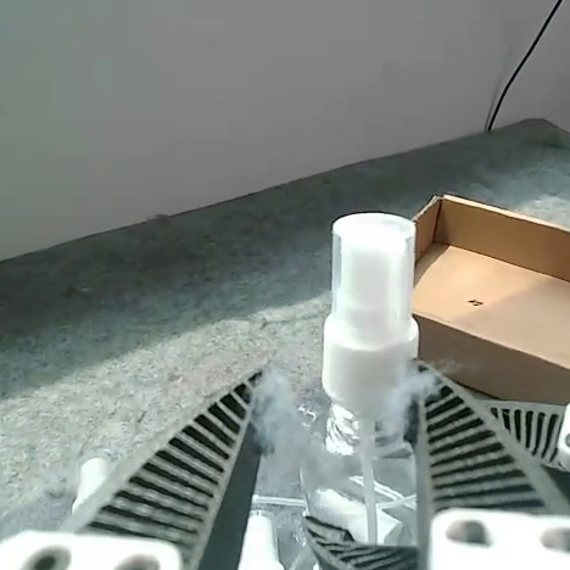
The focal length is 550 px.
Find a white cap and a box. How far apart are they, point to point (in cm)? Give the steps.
White cap: at (372, 331), depth ≈ 11.9 cm
Box: at (529, 303), depth ≈ 40.0 cm
Offset in the image plane ≈ 14.8 cm
Depth offset = 40.0 − 11.9 = 28.1 cm
Distance = √(offset in the image plane² + depth offset²) = √(14.8² + 28.1²) = 31.8 cm
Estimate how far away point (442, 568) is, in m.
0.074
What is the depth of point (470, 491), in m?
0.092
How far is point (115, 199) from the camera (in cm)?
46.1
